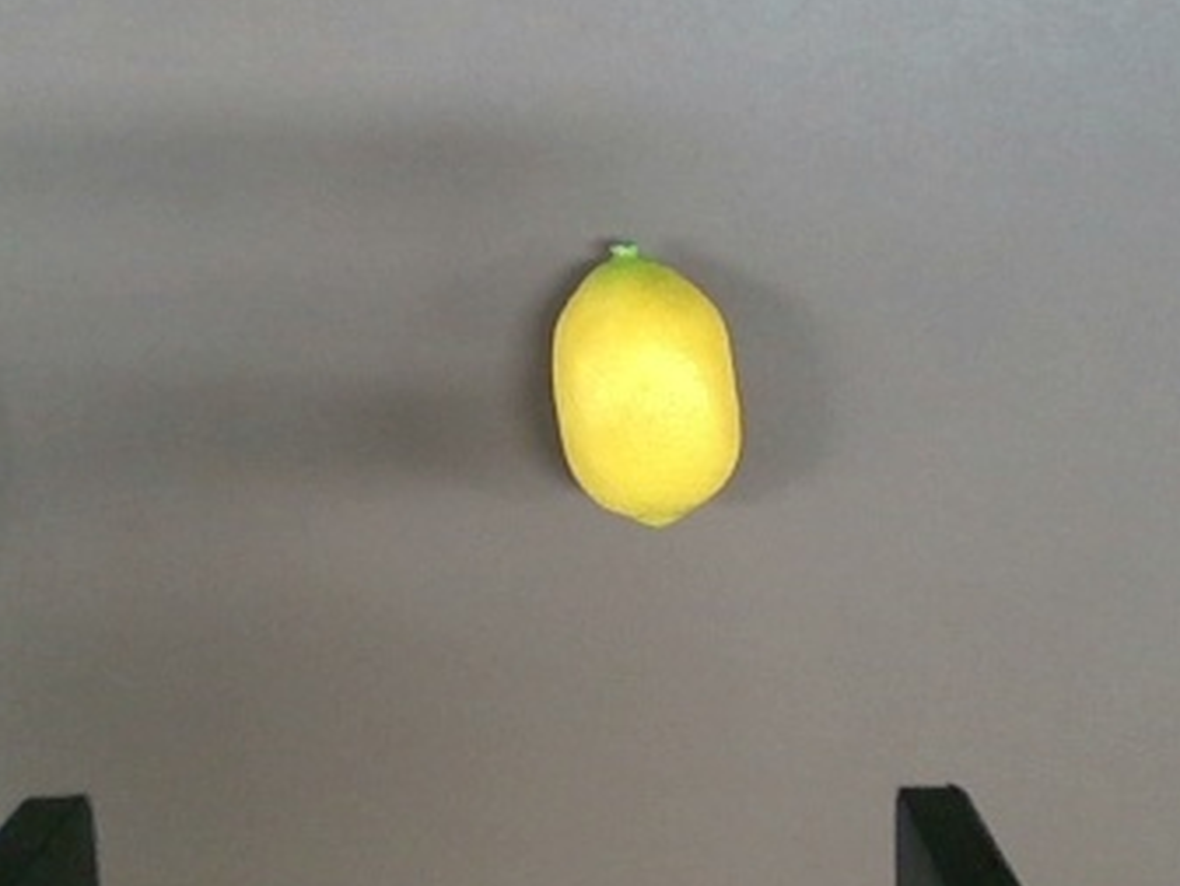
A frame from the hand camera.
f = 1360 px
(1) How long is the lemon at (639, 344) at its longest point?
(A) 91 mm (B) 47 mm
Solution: (A) 91 mm
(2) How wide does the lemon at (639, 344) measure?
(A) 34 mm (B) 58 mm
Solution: (B) 58 mm
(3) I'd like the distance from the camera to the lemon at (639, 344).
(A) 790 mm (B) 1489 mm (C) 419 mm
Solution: (C) 419 mm
